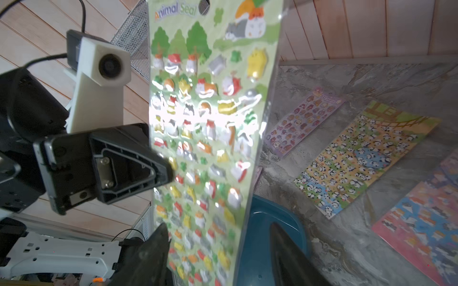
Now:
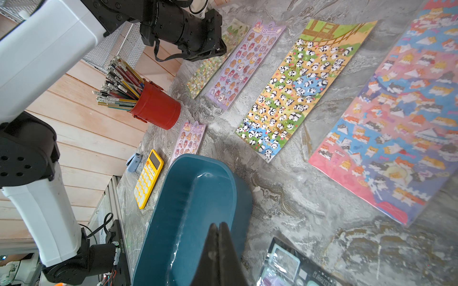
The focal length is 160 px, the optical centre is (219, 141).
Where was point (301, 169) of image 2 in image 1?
[363, 233]
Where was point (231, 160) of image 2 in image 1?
[287, 206]
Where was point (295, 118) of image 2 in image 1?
[357, 184]
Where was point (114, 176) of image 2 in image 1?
hidden
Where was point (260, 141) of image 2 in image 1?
[319, 196]
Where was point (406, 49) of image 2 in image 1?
out of view
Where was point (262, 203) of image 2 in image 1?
[320, 255]
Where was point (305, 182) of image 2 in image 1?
[368, 246]
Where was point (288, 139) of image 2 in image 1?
[350, 202]
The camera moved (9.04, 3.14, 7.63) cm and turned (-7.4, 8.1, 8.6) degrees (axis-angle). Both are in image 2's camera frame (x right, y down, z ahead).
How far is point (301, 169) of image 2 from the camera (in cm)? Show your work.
Match in image 1: (363, 233)
Lens distortion: small, but non-square pixels can throw off triangulation
Depth by eye ≈ 21.6 cm
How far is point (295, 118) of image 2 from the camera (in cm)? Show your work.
Match in image 1: (357, 184)
Lens distortion: small
Without the rotation = (357, 184) rotated by (7.4, -8.1, -8.6) degrees = (323, 142)
Disparity in x = 323 - 295 = 28 px
Pixels from centre = 323 - 219 = 104 px
Depth = (focal length * move right - pixels from centre * move ahead) / disparity = (160 * 9.04 - 104 * 7.63) / 28 = (1446.4 - 793.52) / 28 = 652.88 / 28 = 23.3 cm
